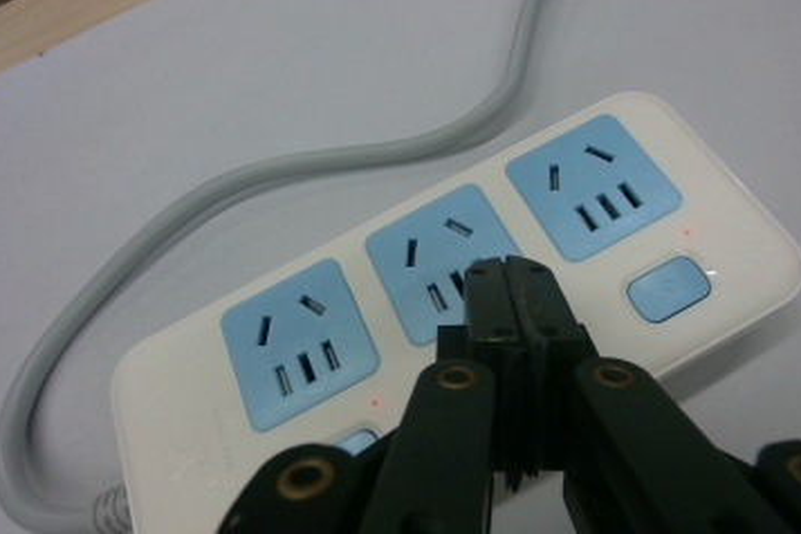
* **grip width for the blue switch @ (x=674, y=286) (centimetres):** 1.1
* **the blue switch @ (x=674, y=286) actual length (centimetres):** 1.8
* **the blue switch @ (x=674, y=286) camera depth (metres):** 0.113
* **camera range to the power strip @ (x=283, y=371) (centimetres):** 11.8
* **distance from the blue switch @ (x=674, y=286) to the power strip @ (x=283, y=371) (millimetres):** 95
